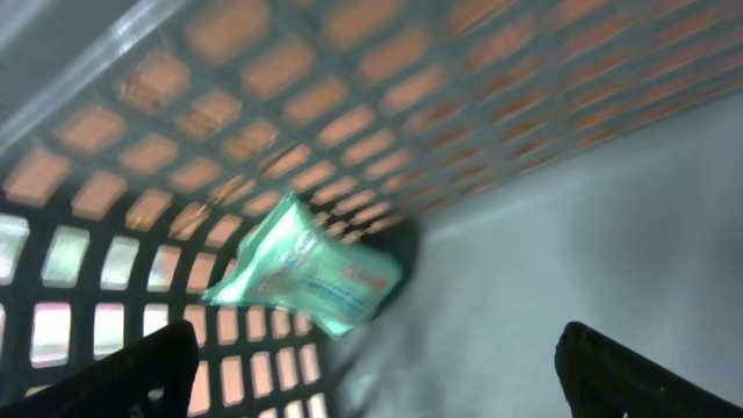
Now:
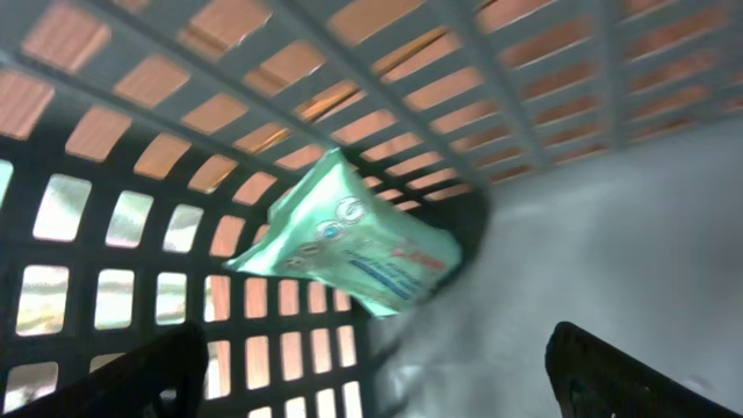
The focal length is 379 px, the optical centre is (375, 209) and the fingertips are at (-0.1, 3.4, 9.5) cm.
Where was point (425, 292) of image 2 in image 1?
[374, 307]
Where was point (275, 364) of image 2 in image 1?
[248, 382]
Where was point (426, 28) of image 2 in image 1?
[352, 107]
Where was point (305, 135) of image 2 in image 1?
[265, 183]
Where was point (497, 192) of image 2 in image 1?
[424, 219]
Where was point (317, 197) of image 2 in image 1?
[278, 233]
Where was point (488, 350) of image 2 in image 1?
[429, 352]
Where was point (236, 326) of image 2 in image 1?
[212, 349]
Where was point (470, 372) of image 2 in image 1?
[417, 374]
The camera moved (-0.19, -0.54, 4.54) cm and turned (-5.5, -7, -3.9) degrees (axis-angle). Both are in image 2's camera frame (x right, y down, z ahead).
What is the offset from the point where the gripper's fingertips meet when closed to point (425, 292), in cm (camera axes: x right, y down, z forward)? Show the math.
Match in image 1: (374, 307)
Lens distortion: small
Corrected for the turn = (374, 307) rotated by (5.5, 7, 3.9) degrees = (415, 271)
Shift in y = 271 − 292 = -21 px
Pixels from centre = 271 − 209 = 62 px
Depth = (focal length × move down − pixels from centre × move ahead) / shift = (379 × (-0.54) − 62 × 4.54) / (-21) = (-204.66 − 281.48) / (-21) = -486.14 / (-21) = 23.1 cm
Right of the camera = (x − centre x) × depth / focal length = (425 − 375) × 23.1 / 379 = 3.0 cm
Down from the camera = (y − centre y) × depth / focal length = (292 − 209) × 23.1 / 379 = 5.1 cm
From the fingertips = (right, down, depth) − fingertips = (3.0, 5.1, 23.1) − (-0.1, 3.4, 9.5) = (3.1, 1.7, 13.6) cm
Would closing now pinch that exact spot? no
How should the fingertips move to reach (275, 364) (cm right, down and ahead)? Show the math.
Match in image 1: (248, 382)
Lens distortion: small
Corrected for the turn = (248, 382) rotated by (5.5, 7, 3.9) degrees = (292, 328)
Shift in y = 328 − 364 = -36 px
Pixels from centre = 328 − 209 = 119 px
Depth = (focal length × move down − pixels from centre × move ahead) / shift = (379 × (-0.54) − 119 × 4.54) / (-36) = (-204.66 − 540.26) / (-36) = -744.92 / (-36) = 20.7 cm
Right of the camera = (x − centre x) × depth / focal length = (275 − 375) × 20.7 / 379 = -5.5 cm
Down from the camera = (y − centre y) × depth / focal length = (364 − 209) × 20.7 / 379 = 8.5 cm
From the fingertips = (right, down, depth) − fingertips = (-5.5, 8.5, 20.7) − (-0.1, 3.4, 9.5) = (-5.4, 5.1, 11.2) cm
Would closing now pinch that exact spot? no
